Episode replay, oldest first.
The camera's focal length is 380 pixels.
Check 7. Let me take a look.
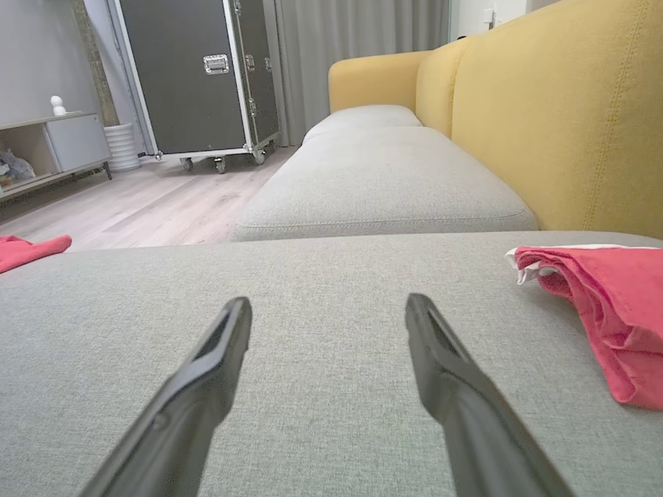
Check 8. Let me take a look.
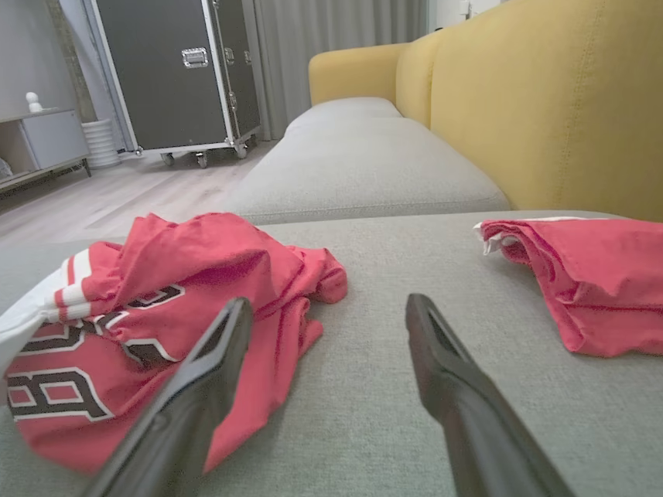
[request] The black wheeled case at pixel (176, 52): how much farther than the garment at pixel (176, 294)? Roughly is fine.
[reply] approximately 2.3 m
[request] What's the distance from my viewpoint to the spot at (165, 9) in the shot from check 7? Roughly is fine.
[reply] approximately 2.4 m
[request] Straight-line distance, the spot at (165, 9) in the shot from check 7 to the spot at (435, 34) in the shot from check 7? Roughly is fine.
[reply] approximately 2.1 m
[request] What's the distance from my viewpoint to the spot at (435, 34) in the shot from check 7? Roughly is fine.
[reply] approximately 3.3 m
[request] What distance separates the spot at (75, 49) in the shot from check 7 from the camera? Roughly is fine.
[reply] approximately 3.1 m
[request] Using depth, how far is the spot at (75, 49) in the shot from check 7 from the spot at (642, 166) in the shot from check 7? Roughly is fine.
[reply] approximately 3.8 m
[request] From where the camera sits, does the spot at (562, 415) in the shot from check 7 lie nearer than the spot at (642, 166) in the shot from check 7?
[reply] yep
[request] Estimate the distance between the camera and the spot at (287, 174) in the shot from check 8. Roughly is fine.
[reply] approximately 0.8 m
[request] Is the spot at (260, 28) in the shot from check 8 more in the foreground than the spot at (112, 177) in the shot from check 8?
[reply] nope
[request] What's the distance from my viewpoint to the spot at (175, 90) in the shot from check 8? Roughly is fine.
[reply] approximately 2.6 m
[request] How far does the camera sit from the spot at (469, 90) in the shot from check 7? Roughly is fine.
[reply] approximately 1.3 m
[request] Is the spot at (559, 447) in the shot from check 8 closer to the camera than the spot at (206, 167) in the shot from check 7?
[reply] yep
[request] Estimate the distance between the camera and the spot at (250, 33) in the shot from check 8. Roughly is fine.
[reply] approximately 3.4 m
